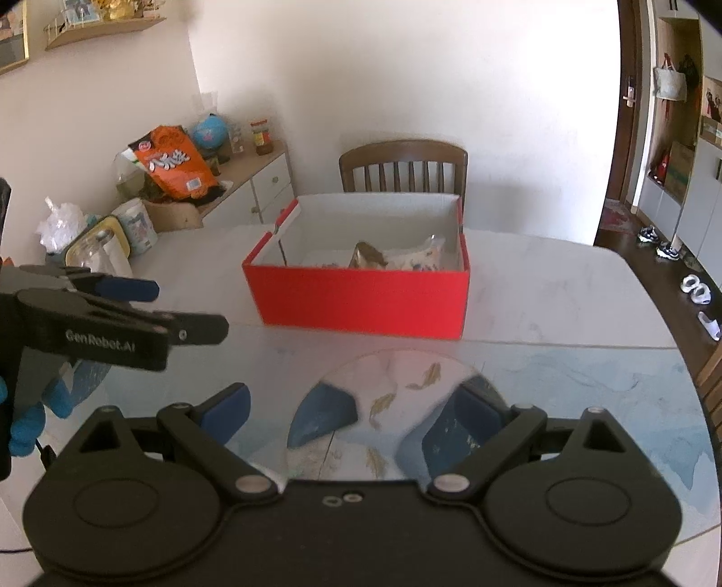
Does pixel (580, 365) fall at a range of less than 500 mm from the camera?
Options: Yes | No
Yes

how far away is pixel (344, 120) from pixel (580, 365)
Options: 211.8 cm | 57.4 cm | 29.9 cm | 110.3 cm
110.3 cm

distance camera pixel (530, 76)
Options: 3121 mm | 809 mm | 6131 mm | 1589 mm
809 mm

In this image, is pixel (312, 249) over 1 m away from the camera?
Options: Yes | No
No

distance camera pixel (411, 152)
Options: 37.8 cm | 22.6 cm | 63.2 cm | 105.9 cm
105.9 cm

